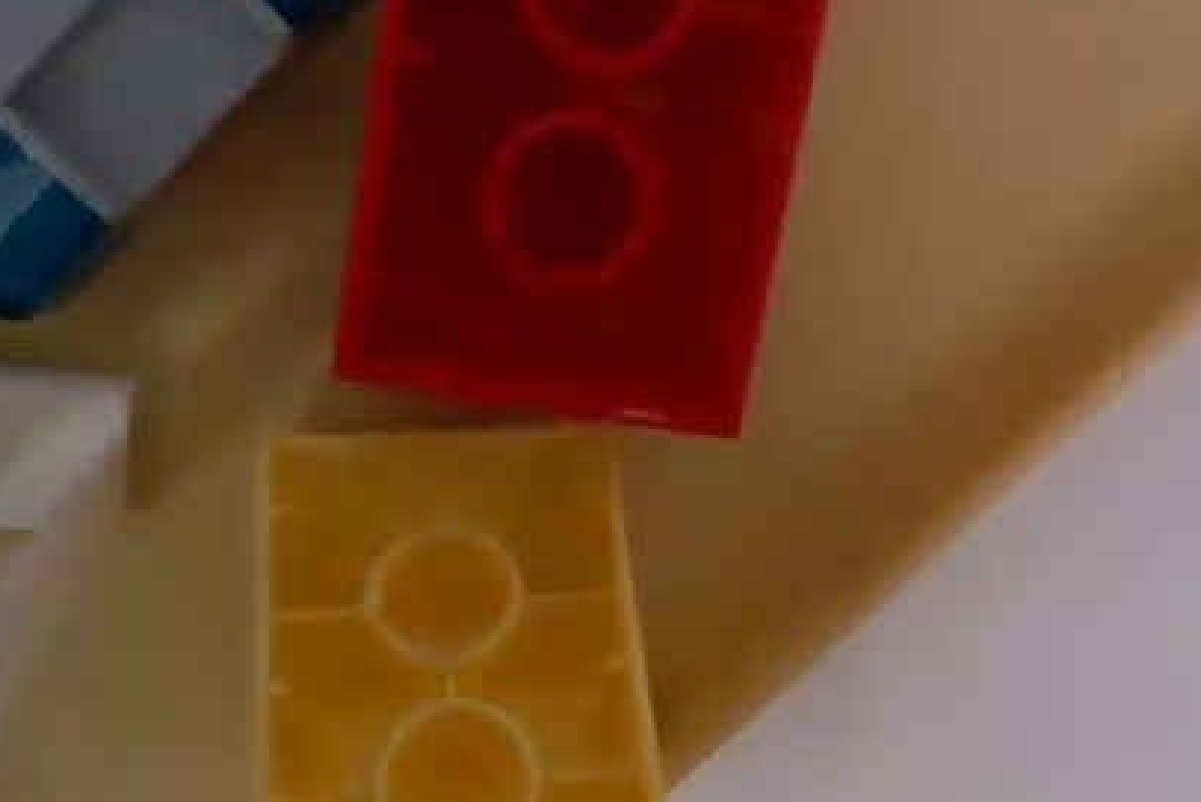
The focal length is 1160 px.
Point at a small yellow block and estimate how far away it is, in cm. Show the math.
Pixel: (465, 794)
Endpoints: (263, 734), (650, 718)
Size in the image = sqrt((650 - 263)^2 + (734 - 718)^2) = 387 px
Actual size: about 3.1 cm
Distance from the camera = focal length * actual size / size in the image = 1160 * 3.1 / 387 = 9.3 cm
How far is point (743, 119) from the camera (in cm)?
8.8
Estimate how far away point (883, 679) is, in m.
0.127
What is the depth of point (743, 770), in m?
0.127
